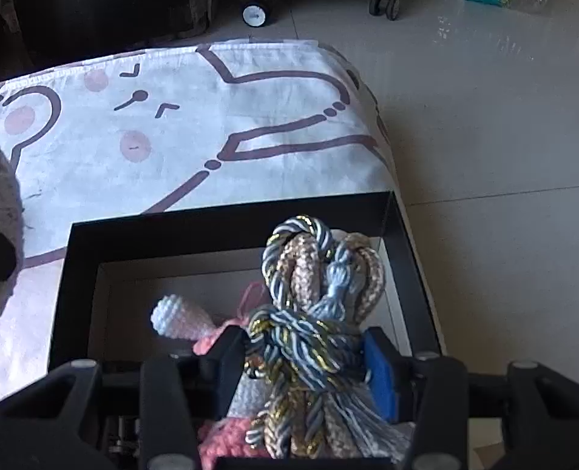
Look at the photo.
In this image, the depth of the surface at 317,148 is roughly fifteen inches.
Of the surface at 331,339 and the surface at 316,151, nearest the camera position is the surface at 331,339.
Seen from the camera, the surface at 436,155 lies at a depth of twenty-four inches.
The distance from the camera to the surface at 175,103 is seventeen inches.
